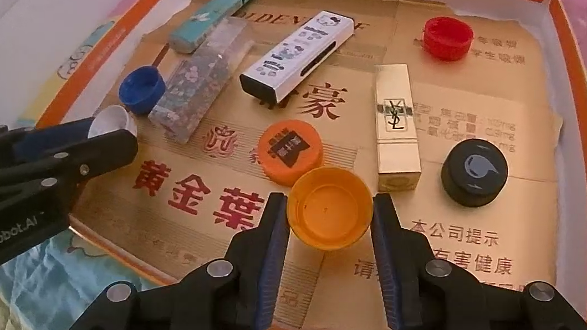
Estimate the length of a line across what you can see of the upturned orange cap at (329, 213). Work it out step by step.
Real span ≈ 3.0 cm
Endpoints: (329, 165), (329, 251)
Span in the image = 251 - 165 = 86 px
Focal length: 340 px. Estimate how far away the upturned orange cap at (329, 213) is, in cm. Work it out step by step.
Distance from the camera = focal length × real span / span in the image = 340 × 3.0 / 86 = 11.9 cm
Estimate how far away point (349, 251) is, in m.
0.135
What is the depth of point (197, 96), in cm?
17.1
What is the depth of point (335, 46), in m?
0.203
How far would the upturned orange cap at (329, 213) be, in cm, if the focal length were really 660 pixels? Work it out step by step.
Distance from the camera = focal length × real span / span in the image = 660 × 3.0 / 86 = 23.0 cm
